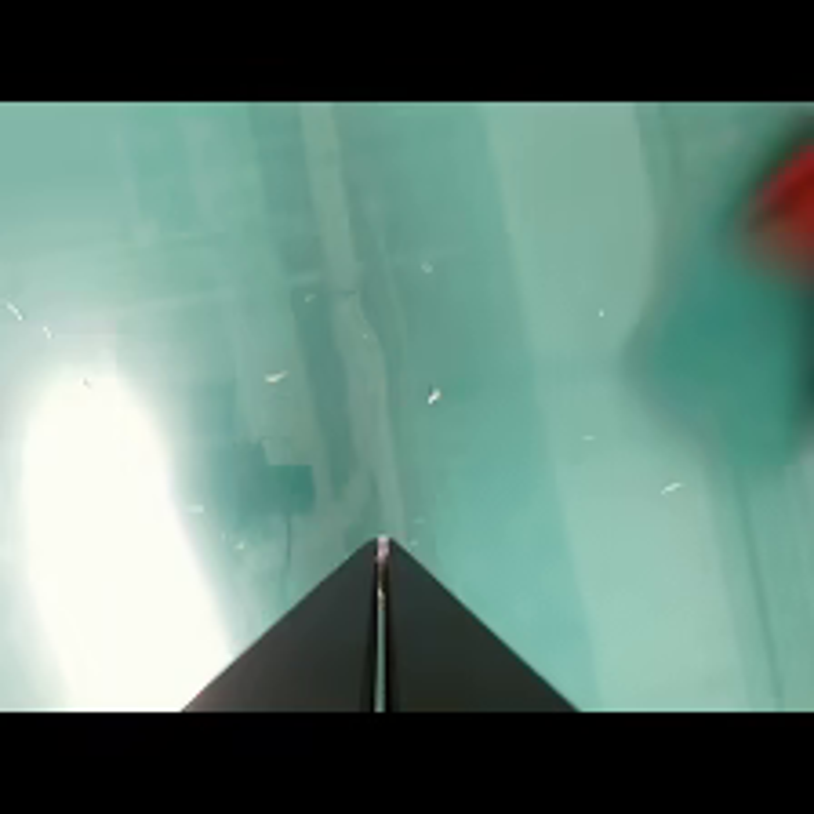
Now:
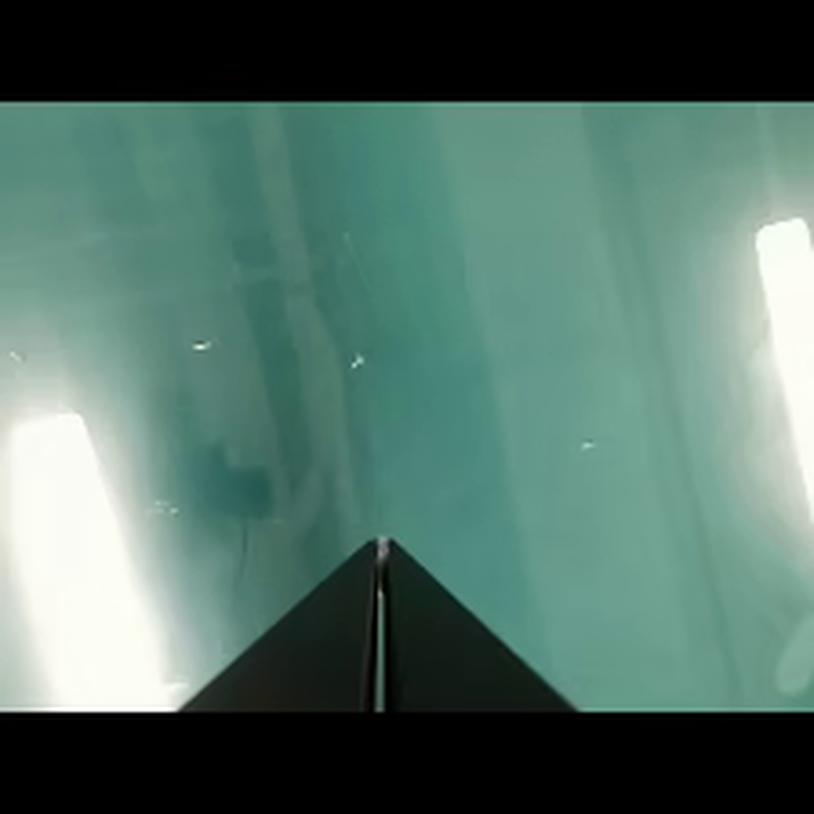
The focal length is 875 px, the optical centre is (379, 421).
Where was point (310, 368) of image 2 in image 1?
[356, 375]
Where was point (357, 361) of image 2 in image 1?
[405, 369]
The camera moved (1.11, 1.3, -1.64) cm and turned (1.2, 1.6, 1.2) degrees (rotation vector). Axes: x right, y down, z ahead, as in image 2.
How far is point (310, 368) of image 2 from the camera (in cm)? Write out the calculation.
Same point in image 1: (356, 375)
Lens distortion: small
With the camera's turn undone = (356, 375) rotated by (-1.2, -1.6, -1.2) degrees = (331, 394)
Shift in y = 394 - 368 = 26 px
Pixels from centre = 394 - 421 = -27 px
Depth = (focal length × move down - pixels from centre × move ahead) / shift = (875 × 1.3 - (-27) × (-1.64)) / 26 = (1137.5 - 44.28) / 26 = 1093.22 / 26 = 42.0 cm
